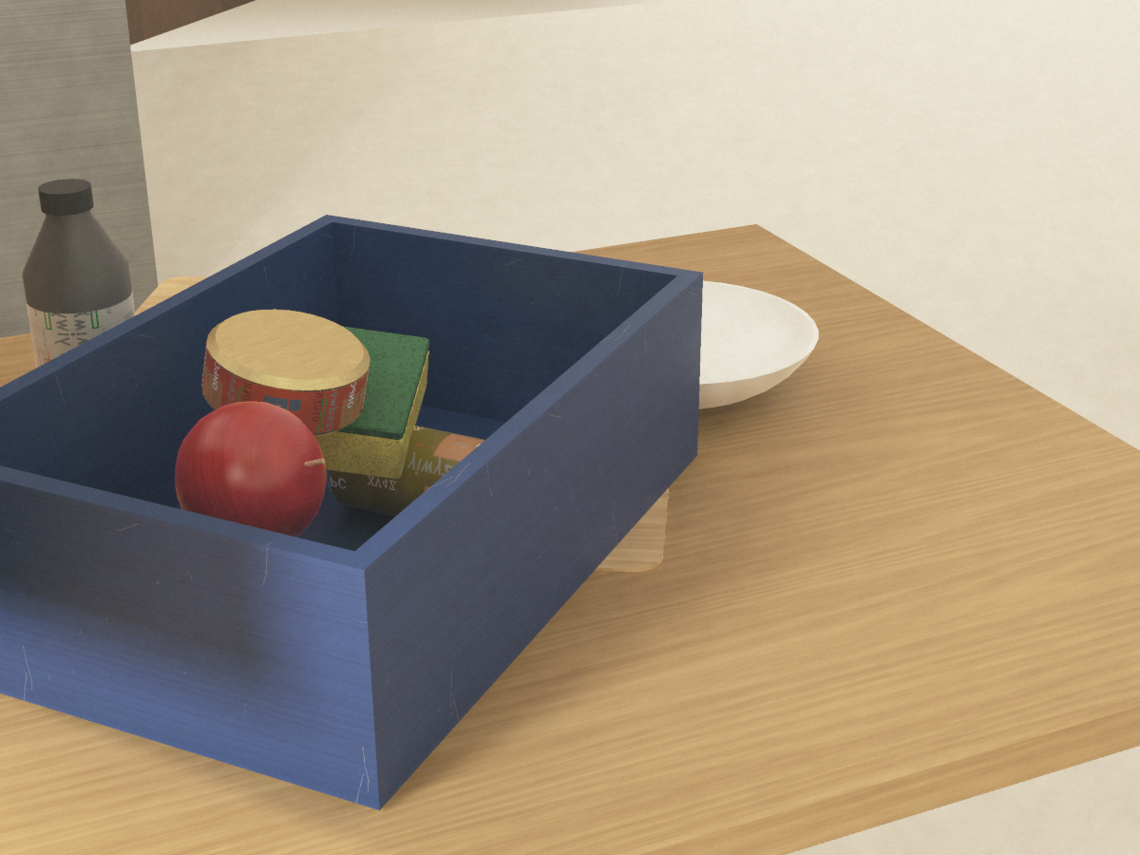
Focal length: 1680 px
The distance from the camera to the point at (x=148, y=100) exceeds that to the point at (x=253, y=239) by 1.1m.
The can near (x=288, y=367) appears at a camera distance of 0.9m.
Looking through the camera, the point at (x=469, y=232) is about 3.8m away.
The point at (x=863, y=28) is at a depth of 5.6m.
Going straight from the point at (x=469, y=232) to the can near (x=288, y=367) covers 2.9m.
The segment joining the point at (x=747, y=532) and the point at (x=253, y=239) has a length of 2.9m.
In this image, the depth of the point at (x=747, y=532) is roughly 1.0m.
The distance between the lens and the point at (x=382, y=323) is 1.1m.
